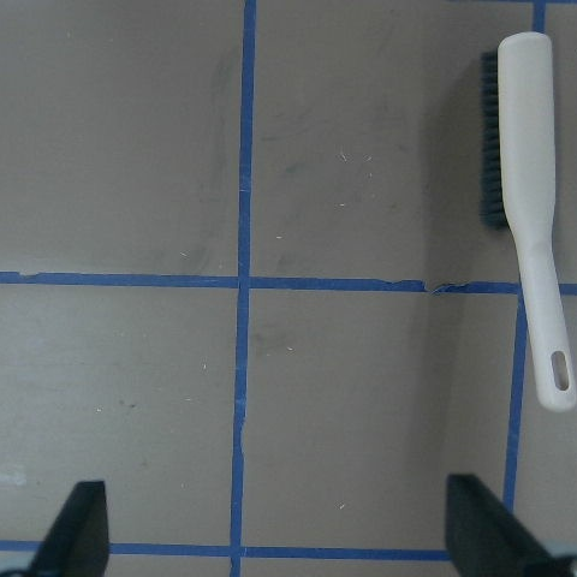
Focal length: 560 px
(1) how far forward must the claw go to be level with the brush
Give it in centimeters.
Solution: 26.3 centimetres
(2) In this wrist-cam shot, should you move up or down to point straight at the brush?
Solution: up
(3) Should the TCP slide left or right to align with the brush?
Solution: right
